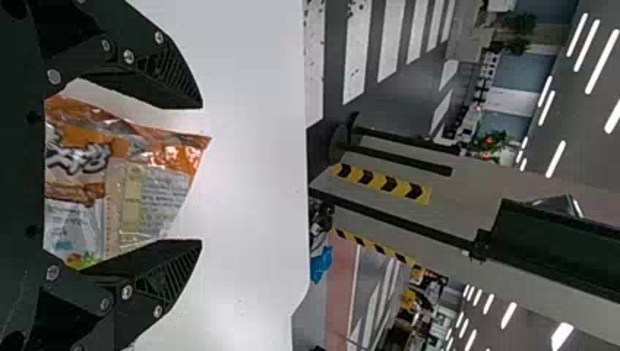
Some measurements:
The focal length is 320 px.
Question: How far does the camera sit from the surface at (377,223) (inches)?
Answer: Approximately 103.0in.

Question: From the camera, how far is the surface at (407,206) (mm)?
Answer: Approximately 2418mm.

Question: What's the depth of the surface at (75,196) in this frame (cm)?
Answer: Approximately 25.3cm.

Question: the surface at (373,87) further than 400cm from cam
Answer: No.

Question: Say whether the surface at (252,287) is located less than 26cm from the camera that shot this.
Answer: No.

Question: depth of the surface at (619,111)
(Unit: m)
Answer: Approximately 4.724m.

